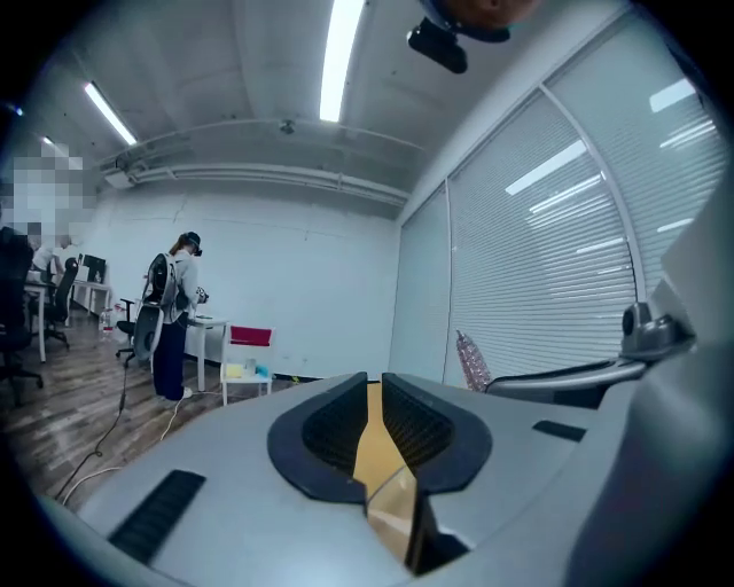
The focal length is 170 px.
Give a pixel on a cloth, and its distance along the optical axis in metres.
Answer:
(470, 362), 0.117 metres

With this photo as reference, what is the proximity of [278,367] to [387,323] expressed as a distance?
5.207ft

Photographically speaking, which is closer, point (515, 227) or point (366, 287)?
point (515, 227)

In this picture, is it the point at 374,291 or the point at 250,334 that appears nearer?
the point at 250,334

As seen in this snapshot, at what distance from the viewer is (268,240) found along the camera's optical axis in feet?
7.279

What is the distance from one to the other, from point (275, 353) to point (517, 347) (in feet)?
7.976

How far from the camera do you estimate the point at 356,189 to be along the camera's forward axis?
2.224 m

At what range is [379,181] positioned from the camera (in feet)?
8.264

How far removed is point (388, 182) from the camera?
2542 millimetres

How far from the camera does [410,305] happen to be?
190.3 cm

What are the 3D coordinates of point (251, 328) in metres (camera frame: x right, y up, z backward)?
(-0.816, -0.258, -1.051)

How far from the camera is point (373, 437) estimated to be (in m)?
0.366

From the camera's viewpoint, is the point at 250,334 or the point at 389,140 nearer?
the point at 250,334

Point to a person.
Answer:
(172, 315)

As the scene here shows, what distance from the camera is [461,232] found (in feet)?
3.942

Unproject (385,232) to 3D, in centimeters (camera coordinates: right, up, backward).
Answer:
(25.9, 94.3, -265.9)

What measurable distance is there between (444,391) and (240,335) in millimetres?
1325

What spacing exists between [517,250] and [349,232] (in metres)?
2.209

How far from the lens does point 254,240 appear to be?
2.161 metres
